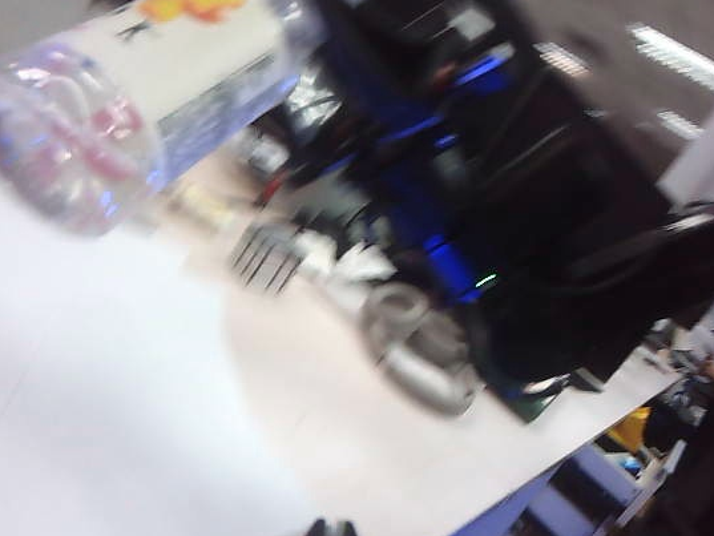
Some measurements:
Query: How far back from the lens is point (180, 502)?
a: 38 cm b: 58 cm c: 16 cm d: 25 cm
Result: a
Query: From this vantage point, how far off is point (181, 522)?
a: 4 cm b: 18 cm c: 9 cm d: 37 cm
Result: d
Query: Of the two, point (202, 321) and point (601, 35), which one is farther back?
a: point (601, 35) b: point (202, 321)
Result: a
